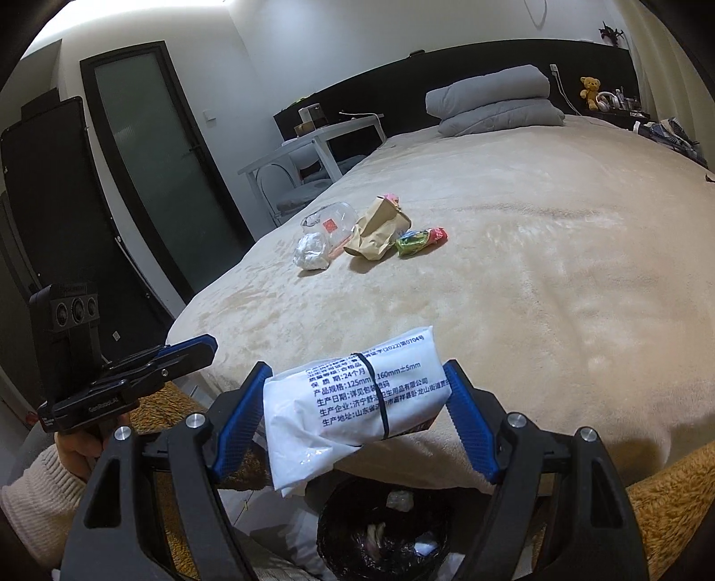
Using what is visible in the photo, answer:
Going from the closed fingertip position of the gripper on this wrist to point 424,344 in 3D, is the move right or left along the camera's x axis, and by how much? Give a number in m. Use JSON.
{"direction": "right", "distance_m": 0.027}

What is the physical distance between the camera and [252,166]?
1290 millimetres

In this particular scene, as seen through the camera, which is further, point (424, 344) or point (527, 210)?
point (527, 210)

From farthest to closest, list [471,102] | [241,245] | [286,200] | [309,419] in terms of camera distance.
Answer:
[241,245], [286,200], [471,102], [309,419]

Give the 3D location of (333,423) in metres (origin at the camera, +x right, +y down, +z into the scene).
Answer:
(-0.007, 0.041, 0.083)

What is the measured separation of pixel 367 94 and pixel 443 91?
82.0cm

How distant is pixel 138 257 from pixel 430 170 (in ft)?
4.811

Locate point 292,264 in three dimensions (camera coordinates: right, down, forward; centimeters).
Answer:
(-10.5, -5.5, 46.3)

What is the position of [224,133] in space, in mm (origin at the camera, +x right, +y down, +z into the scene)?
(-950, -1198, 1587)

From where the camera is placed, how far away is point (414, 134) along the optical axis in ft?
4.996

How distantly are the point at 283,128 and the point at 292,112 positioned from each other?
179 millimetres

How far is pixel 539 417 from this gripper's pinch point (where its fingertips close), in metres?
0.142

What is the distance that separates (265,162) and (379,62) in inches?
48.75

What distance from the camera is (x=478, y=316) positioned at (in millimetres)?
232

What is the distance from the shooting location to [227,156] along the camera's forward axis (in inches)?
64.37

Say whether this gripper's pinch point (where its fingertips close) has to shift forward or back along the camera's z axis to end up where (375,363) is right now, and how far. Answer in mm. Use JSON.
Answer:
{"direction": "back", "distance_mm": 31}

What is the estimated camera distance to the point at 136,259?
1.135m

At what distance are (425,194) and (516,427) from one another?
0.504m

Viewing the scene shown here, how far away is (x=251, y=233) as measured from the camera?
1869 mm

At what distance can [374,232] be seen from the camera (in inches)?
14.10

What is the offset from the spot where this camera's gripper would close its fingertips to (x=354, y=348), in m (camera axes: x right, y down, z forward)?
(-0.001, 0.013, 0.133)

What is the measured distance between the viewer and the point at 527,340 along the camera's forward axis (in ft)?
0.627

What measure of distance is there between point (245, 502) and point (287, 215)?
147.8cm

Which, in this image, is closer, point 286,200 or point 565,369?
point 565,369

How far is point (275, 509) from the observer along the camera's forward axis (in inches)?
21.69

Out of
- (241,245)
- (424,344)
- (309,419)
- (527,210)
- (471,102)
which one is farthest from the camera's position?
(241,245)

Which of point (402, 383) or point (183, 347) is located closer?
point (402, 383)
